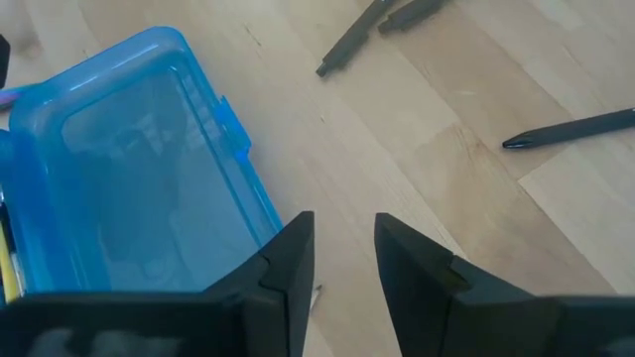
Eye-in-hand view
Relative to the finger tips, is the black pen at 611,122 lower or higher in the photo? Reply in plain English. In the photo, the black pen at 611,122 appears higher than the finger tips.
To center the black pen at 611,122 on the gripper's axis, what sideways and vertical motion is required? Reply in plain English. Shift 5.9 inches to the right and 1.0 inches up.
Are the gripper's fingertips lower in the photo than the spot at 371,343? No.
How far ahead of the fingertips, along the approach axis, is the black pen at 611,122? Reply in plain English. Roughly 3.0 inches ahead of the tips.
